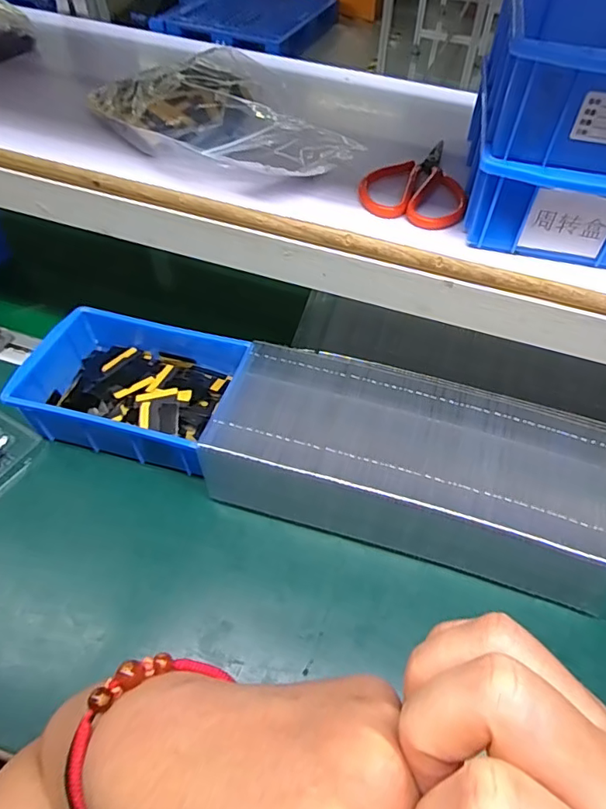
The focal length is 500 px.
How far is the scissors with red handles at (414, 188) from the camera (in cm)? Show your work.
Edges: (372, 215), (453, 179)
Physical size: about 7.1 cm
Apparent size = sqrt((453 - 372)^2 + (215 - 179)^2) = 89 px
Distance from the camera = focal length * physical size / apparent size = 500 * 7.1 / 89 = 39.9 cm
